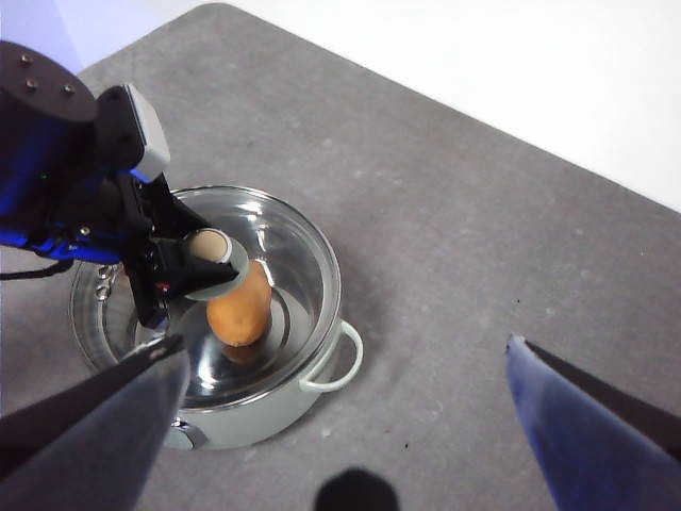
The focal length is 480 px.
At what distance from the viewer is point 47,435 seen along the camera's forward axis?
7.8 centimetres

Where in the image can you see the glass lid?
[293, 249]

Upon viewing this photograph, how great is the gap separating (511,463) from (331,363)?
0.22m

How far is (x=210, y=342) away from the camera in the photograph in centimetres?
51.8

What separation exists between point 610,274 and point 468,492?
35.2 cm

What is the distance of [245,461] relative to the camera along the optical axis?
0.49 meters

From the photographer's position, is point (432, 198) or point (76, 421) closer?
point (76, 421)

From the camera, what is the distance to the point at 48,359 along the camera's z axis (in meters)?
0.54

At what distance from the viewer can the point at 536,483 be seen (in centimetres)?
49.6

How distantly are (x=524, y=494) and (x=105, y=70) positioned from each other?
2.900 ft

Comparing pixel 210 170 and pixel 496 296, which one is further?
pixel 210 170

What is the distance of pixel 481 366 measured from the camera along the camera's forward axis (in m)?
0.56

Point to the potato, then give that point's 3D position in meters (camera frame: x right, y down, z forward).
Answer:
(238,306), at (-0.110, 0.052, 0.477)

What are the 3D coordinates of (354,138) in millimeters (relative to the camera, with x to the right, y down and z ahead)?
(9, -185, 769)

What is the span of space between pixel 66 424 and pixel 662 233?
78.8 centimetres

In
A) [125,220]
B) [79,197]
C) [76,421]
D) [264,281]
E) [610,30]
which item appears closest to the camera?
[76,421]

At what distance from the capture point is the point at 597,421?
93mm

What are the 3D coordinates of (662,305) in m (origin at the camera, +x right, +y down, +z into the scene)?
(0.406, 0.066, 0.625)

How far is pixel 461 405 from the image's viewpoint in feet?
1.76
